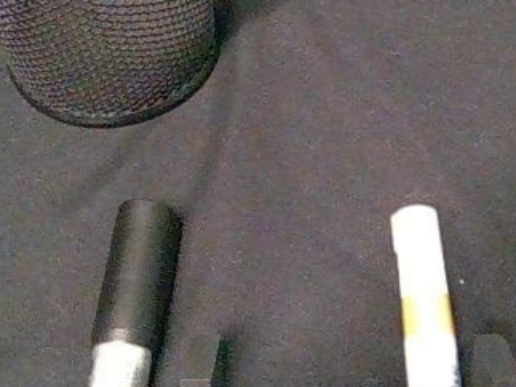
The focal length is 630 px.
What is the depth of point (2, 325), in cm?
19.2
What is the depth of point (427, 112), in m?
0.241
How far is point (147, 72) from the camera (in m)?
0.220
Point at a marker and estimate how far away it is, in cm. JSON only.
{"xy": [430, 335], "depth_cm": 18.2}
